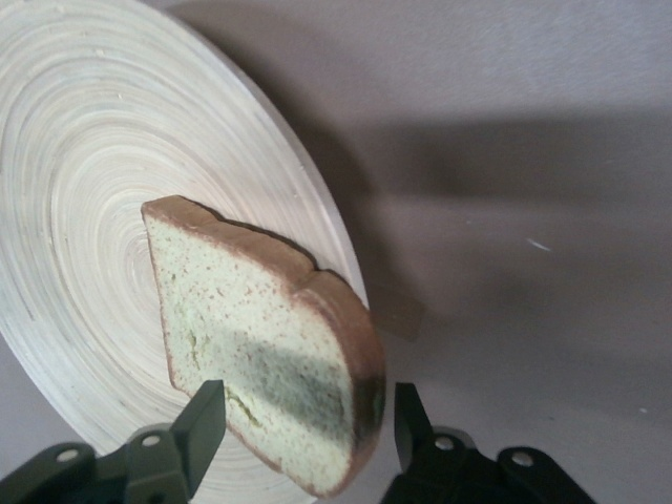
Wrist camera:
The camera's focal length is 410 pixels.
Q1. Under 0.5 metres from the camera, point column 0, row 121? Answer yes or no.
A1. Yes.

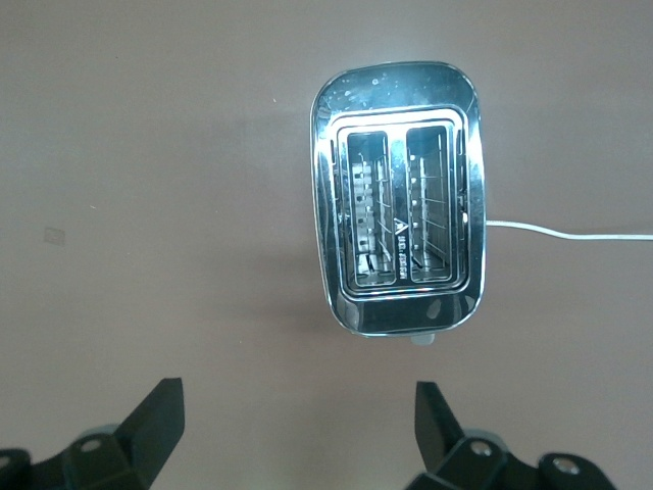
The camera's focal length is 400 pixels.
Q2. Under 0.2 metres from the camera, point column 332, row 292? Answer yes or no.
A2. No.

